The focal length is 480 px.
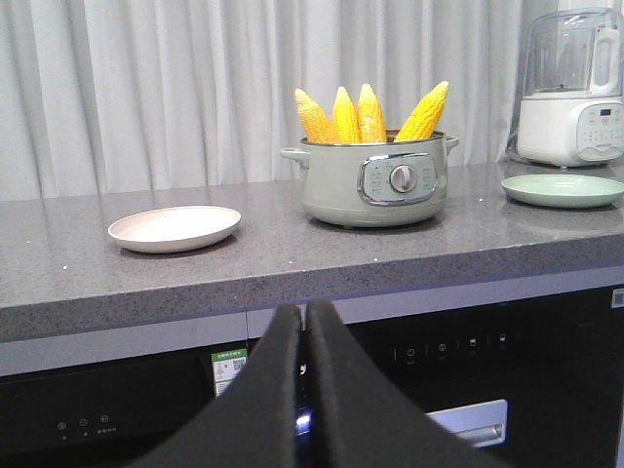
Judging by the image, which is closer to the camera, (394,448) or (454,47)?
(394,448)

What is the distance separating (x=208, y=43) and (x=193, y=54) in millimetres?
42

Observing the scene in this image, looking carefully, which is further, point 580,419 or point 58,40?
point 58,40

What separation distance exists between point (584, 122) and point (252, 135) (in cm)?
76.6

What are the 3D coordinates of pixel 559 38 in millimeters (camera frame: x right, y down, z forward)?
(634, -437, 1194)

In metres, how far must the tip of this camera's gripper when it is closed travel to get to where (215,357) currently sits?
0.520

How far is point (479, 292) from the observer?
665mm

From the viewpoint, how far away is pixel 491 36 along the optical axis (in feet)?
4.068

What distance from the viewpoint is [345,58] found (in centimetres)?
117.3

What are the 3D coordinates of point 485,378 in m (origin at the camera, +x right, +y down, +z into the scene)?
(0.266, 0.236, 0.705)

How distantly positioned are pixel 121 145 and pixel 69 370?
660mm

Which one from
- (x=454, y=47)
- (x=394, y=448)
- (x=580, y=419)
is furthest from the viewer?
(x=454, y=47)

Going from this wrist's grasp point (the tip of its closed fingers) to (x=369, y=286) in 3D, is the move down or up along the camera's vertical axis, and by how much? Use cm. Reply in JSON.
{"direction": "down", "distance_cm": 6.0}

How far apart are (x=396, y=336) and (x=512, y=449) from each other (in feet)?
0.953

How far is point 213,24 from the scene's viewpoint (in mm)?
1083

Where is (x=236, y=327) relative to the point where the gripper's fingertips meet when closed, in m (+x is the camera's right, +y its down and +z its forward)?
(-0.081, 0.109, 0.482)

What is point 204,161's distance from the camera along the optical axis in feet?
3.839

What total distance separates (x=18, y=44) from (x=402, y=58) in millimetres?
878

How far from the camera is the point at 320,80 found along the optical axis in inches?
45.82

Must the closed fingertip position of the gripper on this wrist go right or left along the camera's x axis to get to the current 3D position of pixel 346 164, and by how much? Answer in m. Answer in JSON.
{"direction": "right", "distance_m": 0.066}

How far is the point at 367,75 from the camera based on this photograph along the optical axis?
1.196 meters

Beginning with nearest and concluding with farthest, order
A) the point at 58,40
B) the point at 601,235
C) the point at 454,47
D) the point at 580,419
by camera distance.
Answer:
the point at 601,235
the point at 580,419
the point at 58,40
the point at 454,47

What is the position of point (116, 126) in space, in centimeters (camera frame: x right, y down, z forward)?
(-42.0, -20.3, 110.1)

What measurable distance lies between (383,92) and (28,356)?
0.940 m

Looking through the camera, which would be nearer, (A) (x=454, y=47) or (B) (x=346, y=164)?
(B) (x=346, y=164)

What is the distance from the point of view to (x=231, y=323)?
600 mm

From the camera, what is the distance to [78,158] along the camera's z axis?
3.630 feet
